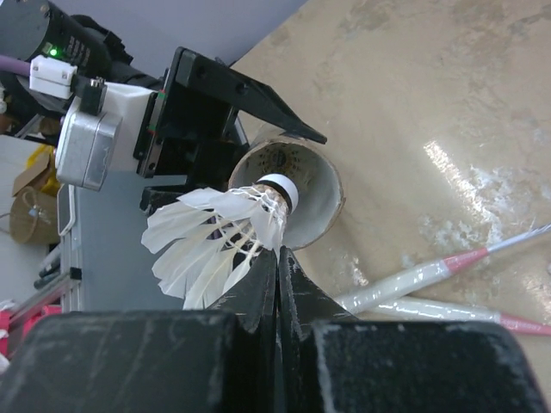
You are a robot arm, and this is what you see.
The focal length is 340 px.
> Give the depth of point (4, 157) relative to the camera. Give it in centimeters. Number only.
259.2
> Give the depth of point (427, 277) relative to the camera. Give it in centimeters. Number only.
37.3
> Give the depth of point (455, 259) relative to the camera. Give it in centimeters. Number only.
36.6
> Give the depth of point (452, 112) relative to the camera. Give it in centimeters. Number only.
45.5
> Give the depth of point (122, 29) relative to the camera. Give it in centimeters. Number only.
64.4
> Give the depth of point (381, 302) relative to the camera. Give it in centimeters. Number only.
39.5
